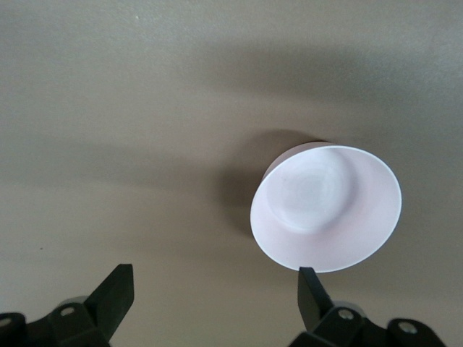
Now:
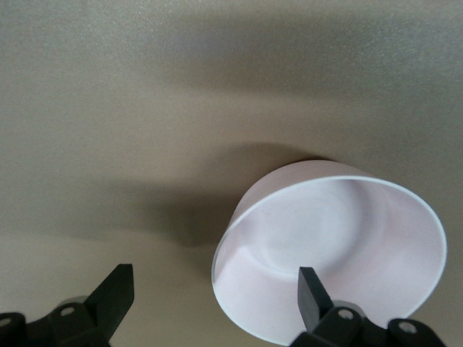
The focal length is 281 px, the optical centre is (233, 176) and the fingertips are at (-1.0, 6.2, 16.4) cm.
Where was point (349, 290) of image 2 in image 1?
[339, 240]
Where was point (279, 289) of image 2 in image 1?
[292, 237]
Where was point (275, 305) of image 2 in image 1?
[289, 246]
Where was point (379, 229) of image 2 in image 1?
[362, 193]
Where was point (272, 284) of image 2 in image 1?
[287, 233]
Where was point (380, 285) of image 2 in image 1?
[359, 235]
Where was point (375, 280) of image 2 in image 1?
[356, 232]
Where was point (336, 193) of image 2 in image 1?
[333, 164]
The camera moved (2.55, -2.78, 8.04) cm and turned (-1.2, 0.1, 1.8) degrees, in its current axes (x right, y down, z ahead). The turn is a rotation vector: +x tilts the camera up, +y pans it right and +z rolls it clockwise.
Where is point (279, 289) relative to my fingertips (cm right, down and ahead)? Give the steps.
Same point in image 1: (292, 237)
Lens distortion: small
Without the rotation = (292, 237) rotated by (1.2, -0.1, -1.8) degrees = (293, 229)
Parallax in y = 229 - 289 = -60 px
Pixels from centre = 229 - 176 = 53 px
Depth = (focal length · move down - pixels from centre · move ahead) / parallax = (281 · (-2.78) - 53 · 8.04) / (-60) = (-781.18 - 426.12) / (-60) = -1207.3 / (-60) = 20.1 cm
Right of the camera = (x - centre x) · depth / focal length = (279 - 233) · 20.1 / 281 = 3.3 cm
Down from the camera = (y - centre y) · depth / focal length = (289 - 176) · 20.1 / 281 = 8.1 cm
Offset = (right, down, depth) - fingertips = (3.3, 8.1, 20.1) - (-1.0, 6.2, 16.4) = (4.3, 1.9, 3.7) cm
Between the fingers? no
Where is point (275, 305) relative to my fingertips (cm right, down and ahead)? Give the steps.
Same point in image 1: (289, 246)
Lens distortion: small
Without the rotation = (289, 246) rotated by (1.2, -0.1, -1.8) degrees = (290, 238)
Parallax in y = 238 - 305 = -67 px
Pixels from centre = 238 - 176 = 62 px
Depth = (focal length · move down - pixels from centre · move ahead) / parallax = (281 · (-2.78) - 62 · 8.04) / (-67) = (-781.18 - 498.48) / (-67) = -1279.66 / (-67) = 19.1 cm
Right of the camera = (x - centre x) · depth / focal length = (275 - 233) · 19.1 / 281 = 2.9 cm
Down from the camera = (y - centre y) · depth / focal length = (305 - 176) · 19.1 / 281 = 8.8 cm
Offset = (right, down, depth) - fingertips = (2.9, 8.8, 19.1) - (-1.0, 6.2, 16.4) = (3.9, 2.6, 2.7) cm
Between the fingers? no
